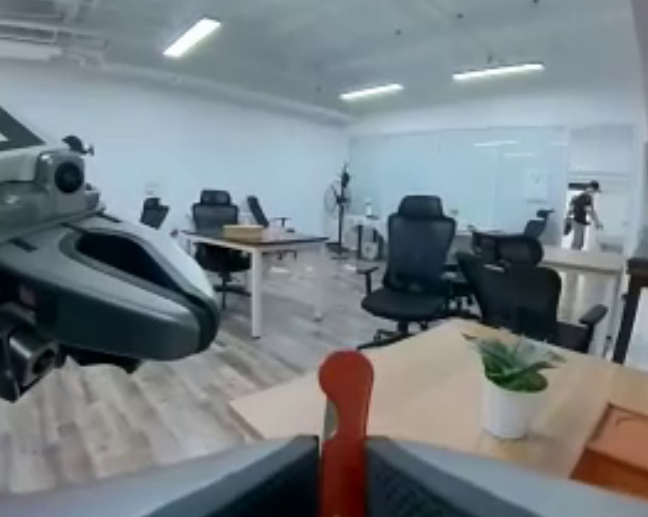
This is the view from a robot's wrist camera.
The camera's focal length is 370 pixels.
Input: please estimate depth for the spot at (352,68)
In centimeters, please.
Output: 615.9 cm
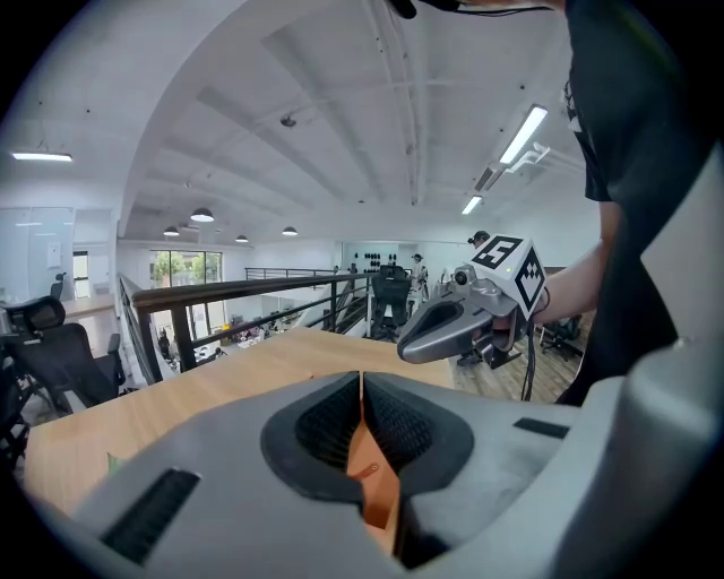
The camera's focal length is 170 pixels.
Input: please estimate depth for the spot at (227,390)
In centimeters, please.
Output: 37.2 cm
